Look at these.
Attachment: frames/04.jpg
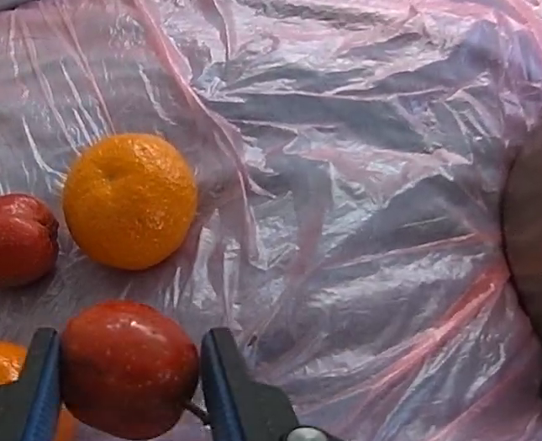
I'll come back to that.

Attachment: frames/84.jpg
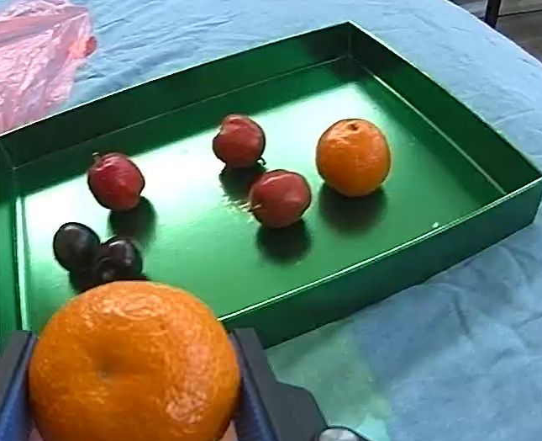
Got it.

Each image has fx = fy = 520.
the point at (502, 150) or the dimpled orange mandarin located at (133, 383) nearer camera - the dimpled orange mandarin located at (133, 383)
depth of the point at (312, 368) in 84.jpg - 23.0 centimetres
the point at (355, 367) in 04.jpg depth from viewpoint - 14.4 centimetres
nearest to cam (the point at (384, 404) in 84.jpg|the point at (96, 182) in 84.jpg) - the point at (384, 404) in 84.jpg
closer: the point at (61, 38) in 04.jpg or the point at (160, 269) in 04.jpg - the point at (160, 269) in 04.jpg
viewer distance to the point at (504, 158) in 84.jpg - 28.8 centimetres
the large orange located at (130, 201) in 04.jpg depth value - 15.2 centimetres
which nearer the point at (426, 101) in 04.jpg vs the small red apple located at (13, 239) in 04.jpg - the small red apple located at (13, 239) in 04.jpg
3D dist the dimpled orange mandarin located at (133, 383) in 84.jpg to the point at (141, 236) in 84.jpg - 21.6 centimetres
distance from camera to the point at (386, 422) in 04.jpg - 13.3 centimetres
